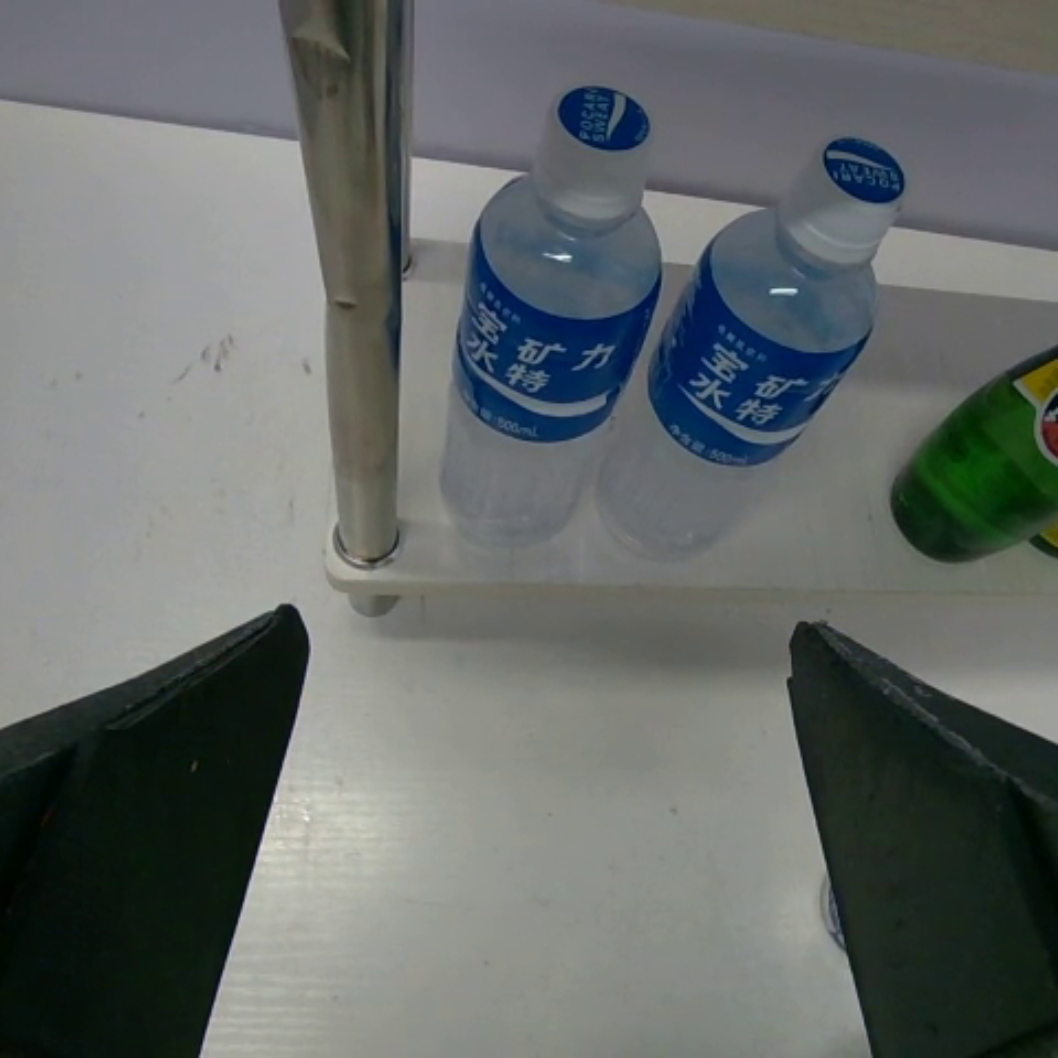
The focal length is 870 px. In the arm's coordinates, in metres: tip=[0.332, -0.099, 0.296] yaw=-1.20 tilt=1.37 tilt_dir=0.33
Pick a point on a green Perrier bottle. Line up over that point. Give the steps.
Green Perrier bottle: pixel (1030, 446)
Where the gripper would land: (437, 853)
Gap right in the image ≈ 0.219 m
Gap up in the image ≈ 0.148 m
Image right, in the arm's axes = (cos(yaw), sin(yaw)) = (cos(-1.20), sin(-1.20)) = (0.362, -0.932)
Image up, in the arm's axes = (-sin(yaw), cos(yaw)) = (0.932, 0.362)
Move = gap right * image right + gap up * image up = 0.219 * (0.362, -0.932) + 0.148 * (0.932, 0.362) = (0.217, -0.151) m
Goal = tip + move = (0.332, -0.099) + (0.217, -0.151) = (0.549, -0.250) m
Distance to move = sqrt(0.217^2 + (-0.151)^2) = 0.264 m
Already lined up (within 0.02 m)? 0.264 >= 0.02, so no
